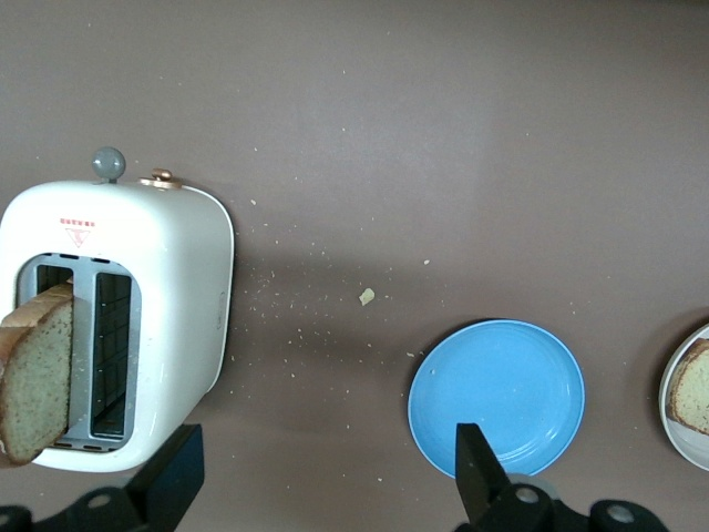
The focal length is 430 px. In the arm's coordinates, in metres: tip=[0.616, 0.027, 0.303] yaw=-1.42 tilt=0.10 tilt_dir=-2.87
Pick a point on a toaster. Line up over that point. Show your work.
Toaster: at (116, 321)
Going straight down, the gripper lands at: (345, 273)
Gap right in the picture ≈ -0.183 m
Gap up in the picture ≈ -0.010 m
Picture right, in the arm's axes = (cos(yaw), sin(yaw)) = (cos(-1.42), sin(-1.42)) = (0.150, -0.989)
Picture up, in the arm's axes = (-sin(yaw), cos(yaw)) = (0.989, 0.150)
Move = gap right × picture right + gap up × picture up = -0.183 × (0.150, -0.989) + (-0.010) × (0.989, 0.150) = (-0.037, 0.179) m
Goal = tip + move = (0.616, 0.027) + (-0.037, 0.179) = (0.579, 0.206) m
Distance to move = √((-0.037)² + 0.179²) = 0.183 m
Lined up before the move (within 0.02 m)? 0.183 ≥ 0.02, so no
